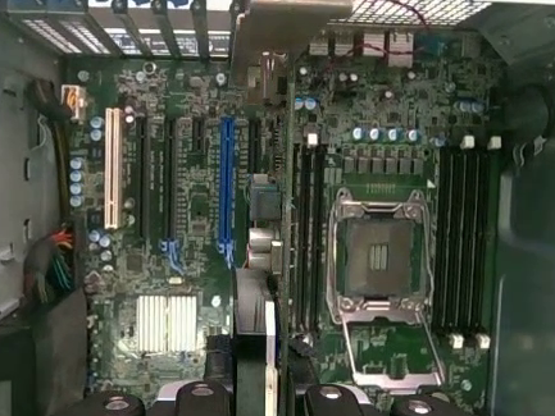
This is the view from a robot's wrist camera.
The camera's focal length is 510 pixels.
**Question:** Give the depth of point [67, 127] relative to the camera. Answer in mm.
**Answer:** About 353mm.

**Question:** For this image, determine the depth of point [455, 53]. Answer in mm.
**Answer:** About 382mm.

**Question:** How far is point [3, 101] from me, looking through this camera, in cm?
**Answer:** About 26.5cm.

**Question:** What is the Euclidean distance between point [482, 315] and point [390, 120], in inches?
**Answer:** About 6.5in.

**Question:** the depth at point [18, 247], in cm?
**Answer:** About 29.0cm.

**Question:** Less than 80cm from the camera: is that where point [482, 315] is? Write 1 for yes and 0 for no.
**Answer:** 1

